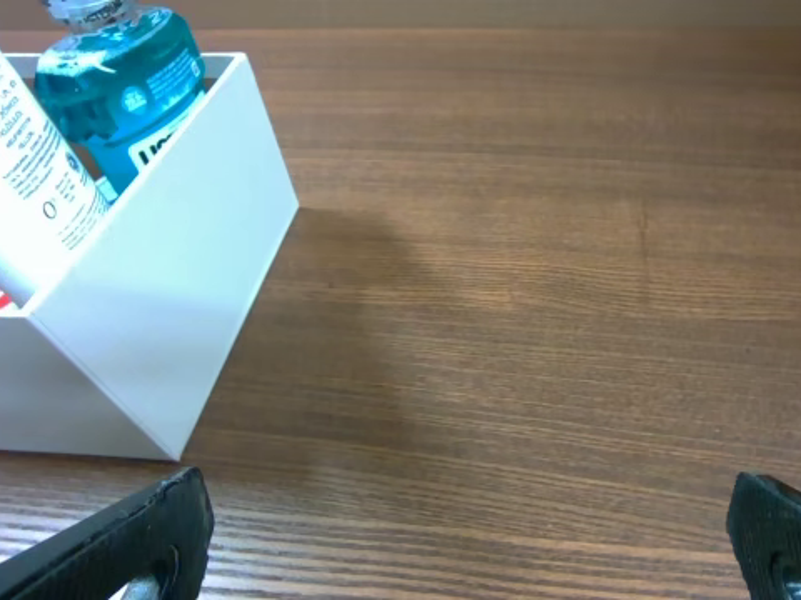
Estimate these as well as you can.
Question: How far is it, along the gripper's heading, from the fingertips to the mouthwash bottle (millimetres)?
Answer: 165 mm

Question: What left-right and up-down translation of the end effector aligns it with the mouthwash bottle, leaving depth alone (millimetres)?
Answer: 150 mm left, 64 mm up

